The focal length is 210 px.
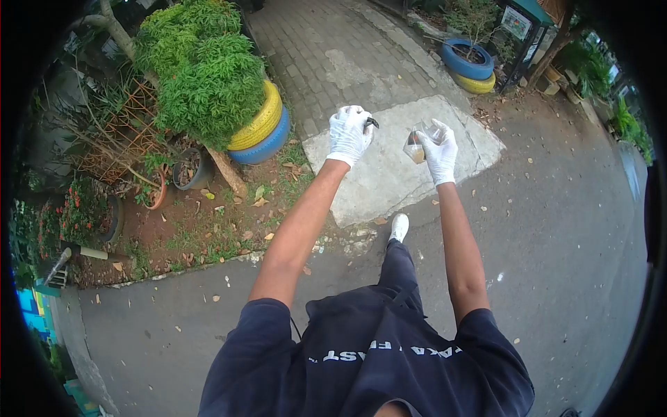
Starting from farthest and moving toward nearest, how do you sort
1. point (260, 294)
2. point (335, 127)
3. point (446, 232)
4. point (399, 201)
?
point (399, 201) → point (335, 127) → point (446, 232) → point (260, 294)

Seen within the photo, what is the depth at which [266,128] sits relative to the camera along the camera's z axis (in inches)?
55.21

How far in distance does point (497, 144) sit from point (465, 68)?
2.837 feet

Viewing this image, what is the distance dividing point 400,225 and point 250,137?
4.006 feet

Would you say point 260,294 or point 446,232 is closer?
point 260,294

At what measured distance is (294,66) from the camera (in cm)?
182.1

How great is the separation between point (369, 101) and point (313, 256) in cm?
139.3

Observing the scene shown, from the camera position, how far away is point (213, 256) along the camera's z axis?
154.9 centimetres

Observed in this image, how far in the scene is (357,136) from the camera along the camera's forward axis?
45.0cm

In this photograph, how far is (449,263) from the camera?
40.8 centimetres

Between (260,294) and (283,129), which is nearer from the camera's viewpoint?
(260,294)

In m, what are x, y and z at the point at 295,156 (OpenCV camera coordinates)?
(-0.333, -0.465, 1.668)

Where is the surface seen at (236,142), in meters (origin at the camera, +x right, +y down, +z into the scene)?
(-0.717, -0.513, 1.348)

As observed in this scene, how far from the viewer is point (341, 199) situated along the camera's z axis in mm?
1560

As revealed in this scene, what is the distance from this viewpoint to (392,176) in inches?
63.29

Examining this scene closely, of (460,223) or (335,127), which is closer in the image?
(460,223)

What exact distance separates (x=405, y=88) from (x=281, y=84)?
3.988 feet

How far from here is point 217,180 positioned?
5.558ft

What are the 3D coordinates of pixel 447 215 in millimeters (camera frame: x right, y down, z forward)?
(243, 3, 425)

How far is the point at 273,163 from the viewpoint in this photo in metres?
1.67

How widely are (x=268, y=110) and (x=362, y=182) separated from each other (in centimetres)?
87.8

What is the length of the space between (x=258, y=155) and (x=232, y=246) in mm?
754

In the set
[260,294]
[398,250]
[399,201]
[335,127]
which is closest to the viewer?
[260,294]
